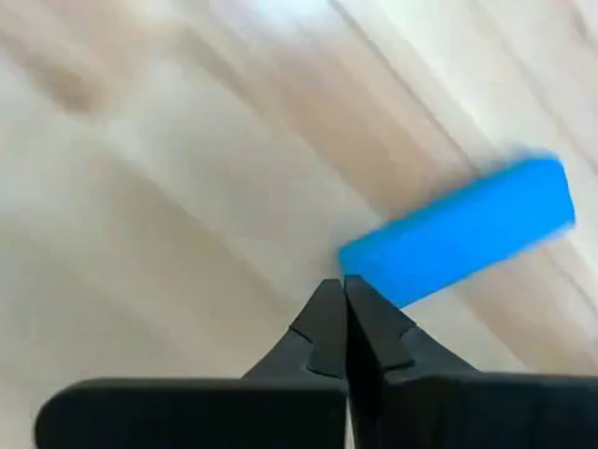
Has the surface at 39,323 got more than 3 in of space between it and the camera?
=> yes
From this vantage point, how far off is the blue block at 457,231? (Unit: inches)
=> around 5.2 in
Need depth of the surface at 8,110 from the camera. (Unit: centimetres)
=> around 11.6 cm
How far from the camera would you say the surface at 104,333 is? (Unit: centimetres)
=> around 14.1 cm
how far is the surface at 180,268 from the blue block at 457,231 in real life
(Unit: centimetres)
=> around 9.3 cm
